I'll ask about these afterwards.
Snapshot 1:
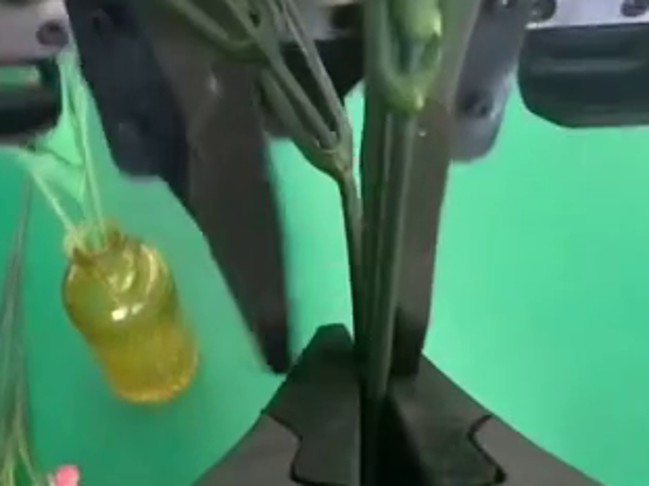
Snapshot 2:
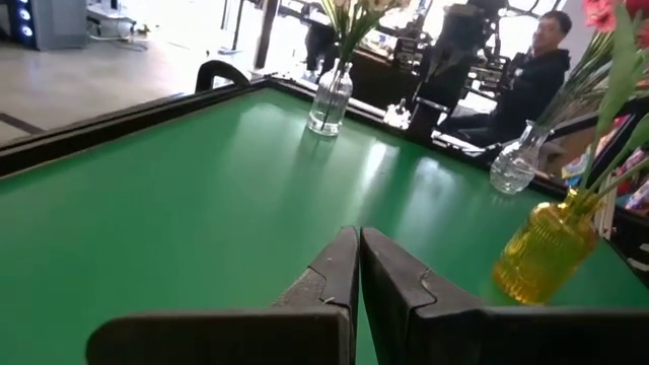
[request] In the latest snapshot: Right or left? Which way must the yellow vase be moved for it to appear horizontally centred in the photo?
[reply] left
